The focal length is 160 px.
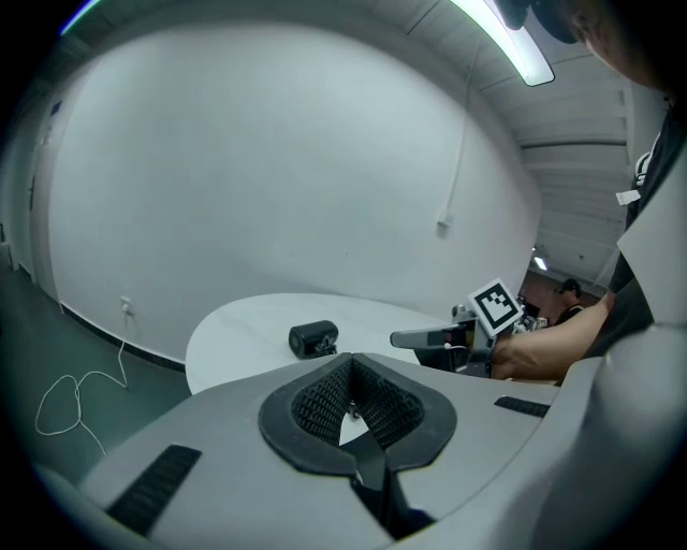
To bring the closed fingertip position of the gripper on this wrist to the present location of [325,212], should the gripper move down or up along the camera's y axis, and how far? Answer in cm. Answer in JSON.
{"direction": "up", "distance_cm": 33.3}

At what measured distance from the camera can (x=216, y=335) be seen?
1.119ft

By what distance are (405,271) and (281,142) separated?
2.944 ft

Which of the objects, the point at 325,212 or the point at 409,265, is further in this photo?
the point at 409,265

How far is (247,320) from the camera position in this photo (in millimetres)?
441

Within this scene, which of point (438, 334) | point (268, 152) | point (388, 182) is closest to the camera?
point (438, 334)

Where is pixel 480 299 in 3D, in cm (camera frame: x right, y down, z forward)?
(19.6, 3.6, 19.6)

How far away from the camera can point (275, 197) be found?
2.023ft

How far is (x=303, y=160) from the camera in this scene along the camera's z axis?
597 millimetres

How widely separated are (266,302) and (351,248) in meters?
0.453

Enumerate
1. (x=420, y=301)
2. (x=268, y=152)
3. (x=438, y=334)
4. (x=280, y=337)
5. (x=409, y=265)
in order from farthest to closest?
(x=420, y=301) > (x=409, y=265) > (x=268, y=152) > (x=280, y=337) > (x=438, y=334)

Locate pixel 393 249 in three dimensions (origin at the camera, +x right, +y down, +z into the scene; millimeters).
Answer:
(256, -133, 848)

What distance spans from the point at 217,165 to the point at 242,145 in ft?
0.443

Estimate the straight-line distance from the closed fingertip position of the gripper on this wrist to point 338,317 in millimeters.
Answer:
538

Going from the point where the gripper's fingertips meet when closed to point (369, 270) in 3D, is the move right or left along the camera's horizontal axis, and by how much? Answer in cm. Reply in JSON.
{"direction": "right", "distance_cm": 11.8}

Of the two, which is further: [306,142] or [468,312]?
[306,142]

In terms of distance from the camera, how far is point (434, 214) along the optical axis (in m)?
0.848

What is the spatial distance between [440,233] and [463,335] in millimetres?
877

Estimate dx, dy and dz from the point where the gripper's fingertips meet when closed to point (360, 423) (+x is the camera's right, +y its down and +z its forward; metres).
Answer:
(0.020, 0.239, 0.140)

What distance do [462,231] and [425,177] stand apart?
46.2 centimetres

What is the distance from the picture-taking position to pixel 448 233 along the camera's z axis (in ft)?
3.011

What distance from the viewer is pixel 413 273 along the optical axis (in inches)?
36.80

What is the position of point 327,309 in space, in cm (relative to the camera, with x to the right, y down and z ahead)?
(-7.5, 14.8, 66.5)

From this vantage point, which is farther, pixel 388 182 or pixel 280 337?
pixel 388 182

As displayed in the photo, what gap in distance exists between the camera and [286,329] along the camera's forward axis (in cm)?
46.9

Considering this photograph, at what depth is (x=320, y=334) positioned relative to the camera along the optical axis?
1.281 ft

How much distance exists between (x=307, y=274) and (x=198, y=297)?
57.6cm
